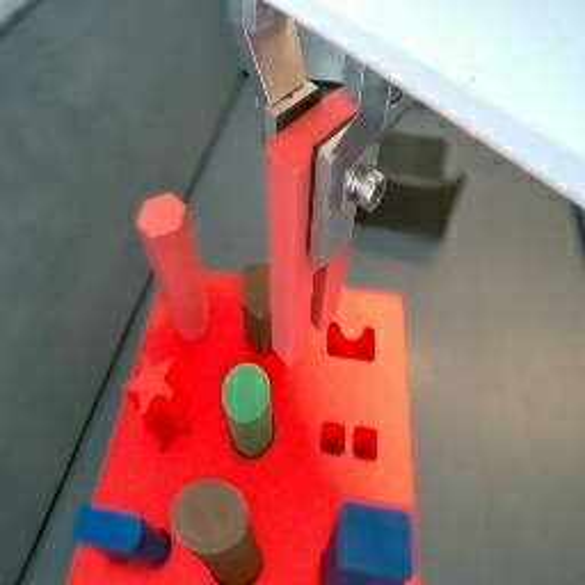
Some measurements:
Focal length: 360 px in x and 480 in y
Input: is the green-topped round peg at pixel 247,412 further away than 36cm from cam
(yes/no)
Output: No
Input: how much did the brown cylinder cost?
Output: can't tell from the photo
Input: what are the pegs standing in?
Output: a red board with cut-out holes
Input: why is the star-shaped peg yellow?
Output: the star-shaped peg is actually red, not yellow.
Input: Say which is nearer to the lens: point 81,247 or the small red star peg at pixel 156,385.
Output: The small red star peg at pixel 156,385
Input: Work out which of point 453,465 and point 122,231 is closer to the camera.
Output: Point 453,465
